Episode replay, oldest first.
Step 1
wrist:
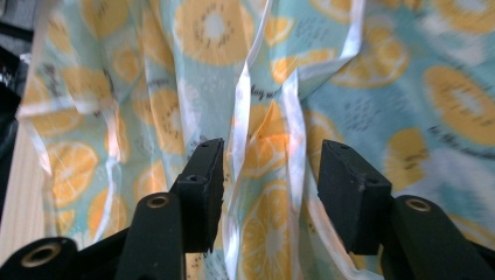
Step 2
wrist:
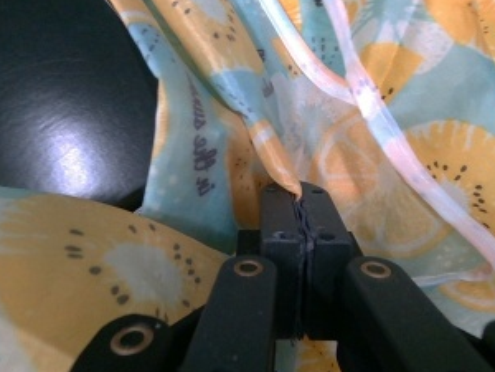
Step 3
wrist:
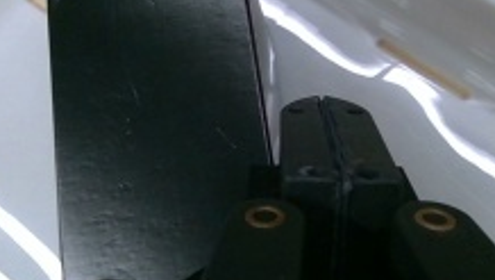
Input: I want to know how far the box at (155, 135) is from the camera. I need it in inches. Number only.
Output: 4.6
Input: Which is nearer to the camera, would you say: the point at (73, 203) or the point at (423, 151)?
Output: point at (73, 203)
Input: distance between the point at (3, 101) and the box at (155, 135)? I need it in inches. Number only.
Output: 3.6
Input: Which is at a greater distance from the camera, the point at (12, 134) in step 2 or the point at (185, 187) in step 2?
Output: point at (12, 134) in step 2
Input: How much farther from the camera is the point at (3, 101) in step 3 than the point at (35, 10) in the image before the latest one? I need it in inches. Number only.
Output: 1.0
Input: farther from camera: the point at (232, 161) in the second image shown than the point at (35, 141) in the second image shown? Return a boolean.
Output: False
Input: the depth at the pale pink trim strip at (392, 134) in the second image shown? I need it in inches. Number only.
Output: 4.6
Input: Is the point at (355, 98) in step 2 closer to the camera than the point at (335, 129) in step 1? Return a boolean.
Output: True
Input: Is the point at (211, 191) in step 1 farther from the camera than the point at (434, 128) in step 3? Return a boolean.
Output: False
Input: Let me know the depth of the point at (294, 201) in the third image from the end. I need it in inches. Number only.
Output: 5.1
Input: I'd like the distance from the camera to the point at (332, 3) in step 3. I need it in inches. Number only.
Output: 6.8
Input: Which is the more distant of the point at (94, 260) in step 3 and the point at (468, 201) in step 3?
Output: point at (468, 201) in step 3
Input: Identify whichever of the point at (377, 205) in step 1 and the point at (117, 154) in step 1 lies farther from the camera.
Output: point at (117, 154) in step 1
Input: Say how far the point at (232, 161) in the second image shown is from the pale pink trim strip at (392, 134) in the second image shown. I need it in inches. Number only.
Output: 2.2
